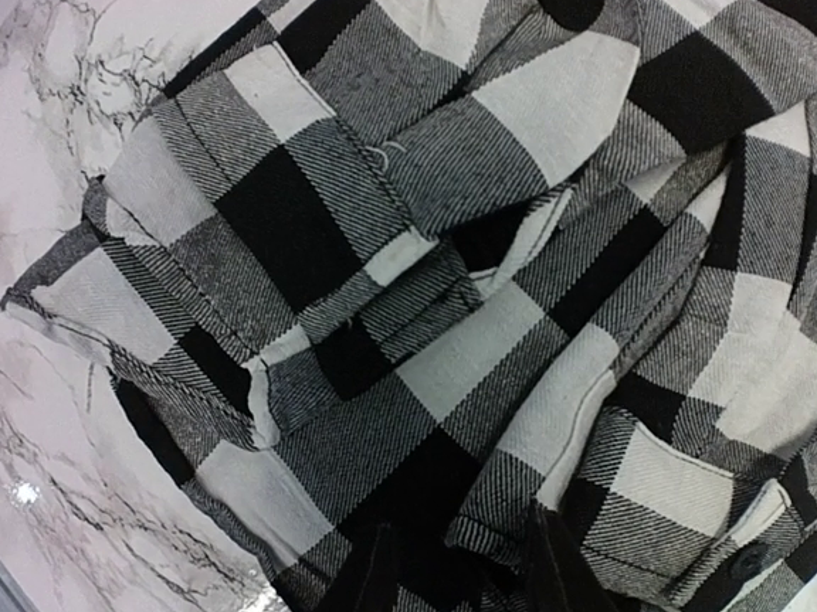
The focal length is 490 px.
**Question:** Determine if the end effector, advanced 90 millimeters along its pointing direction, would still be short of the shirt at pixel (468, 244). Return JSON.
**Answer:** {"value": false}

